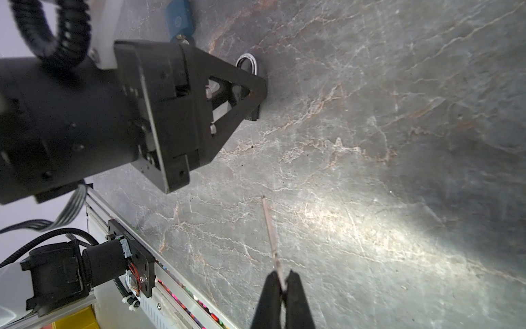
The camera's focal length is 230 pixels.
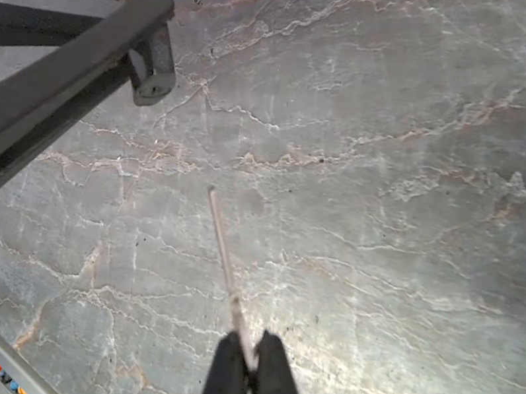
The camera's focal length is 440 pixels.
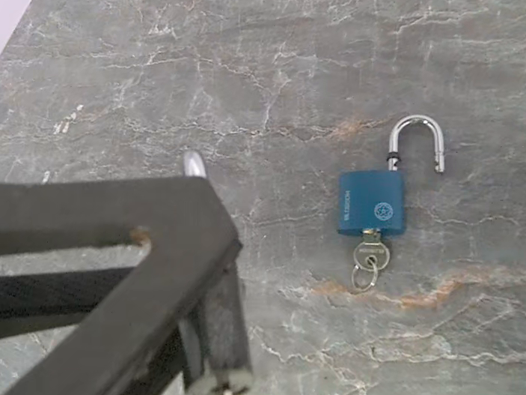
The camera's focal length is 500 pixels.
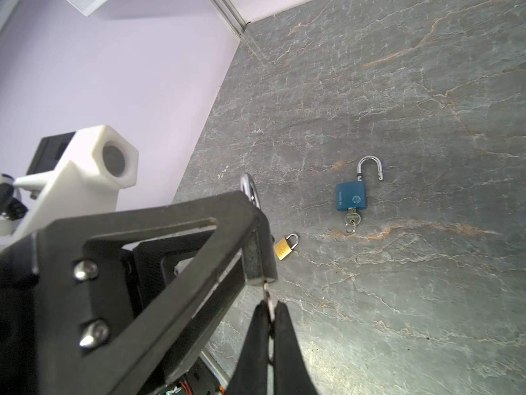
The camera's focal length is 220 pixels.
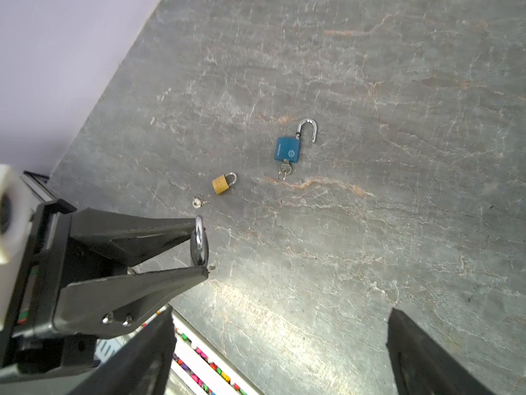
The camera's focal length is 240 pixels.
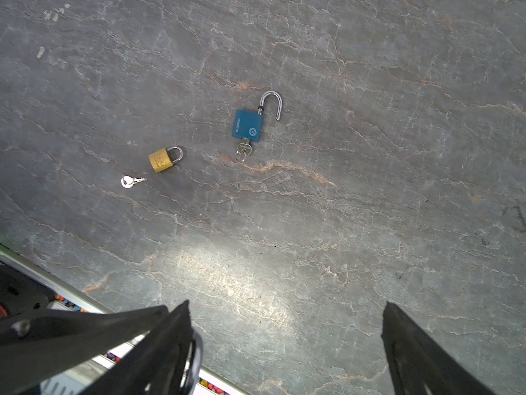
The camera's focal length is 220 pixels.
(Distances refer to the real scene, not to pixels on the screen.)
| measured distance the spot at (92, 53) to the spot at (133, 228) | 23.2 cm. |
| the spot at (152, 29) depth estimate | 32.1 cm. |
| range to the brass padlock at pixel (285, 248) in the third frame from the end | 34.1 cm. |
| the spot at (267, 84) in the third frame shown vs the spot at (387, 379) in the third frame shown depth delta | 9.8 cm. |
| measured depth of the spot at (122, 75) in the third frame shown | 44.6 cm. |
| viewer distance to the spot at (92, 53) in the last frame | 32.5 cm. |
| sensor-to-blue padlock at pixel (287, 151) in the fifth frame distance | 37.3 cm. |
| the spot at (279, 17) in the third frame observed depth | 39.5 cm. |
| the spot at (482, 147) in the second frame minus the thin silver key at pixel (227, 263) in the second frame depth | -5.5 cm. |
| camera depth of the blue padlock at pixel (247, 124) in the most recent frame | 30.3 cm. |
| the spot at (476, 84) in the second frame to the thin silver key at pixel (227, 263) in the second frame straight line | 14.5 cm. |
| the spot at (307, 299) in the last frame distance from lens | 31.8 cm. |
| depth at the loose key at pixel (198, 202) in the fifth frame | 42.3 cm. |
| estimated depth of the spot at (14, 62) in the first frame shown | 10.3 cm. |
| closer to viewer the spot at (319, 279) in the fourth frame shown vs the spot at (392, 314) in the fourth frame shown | The spot at (392, 314) in the fourth frame shown. |
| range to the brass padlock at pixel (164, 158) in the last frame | 31.3 cm. |
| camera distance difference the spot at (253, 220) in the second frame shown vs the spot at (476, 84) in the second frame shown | 5.3 cm. |
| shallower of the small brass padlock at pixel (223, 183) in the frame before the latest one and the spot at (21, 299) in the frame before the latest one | The spot at (21, 299) in the frame before the latest one. |
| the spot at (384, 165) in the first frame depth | 13.3 cm. |
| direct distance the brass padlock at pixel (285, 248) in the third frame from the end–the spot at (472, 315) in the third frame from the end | 21.4 cm. |
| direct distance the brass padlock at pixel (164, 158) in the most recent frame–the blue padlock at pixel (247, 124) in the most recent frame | 12.0 cm. |
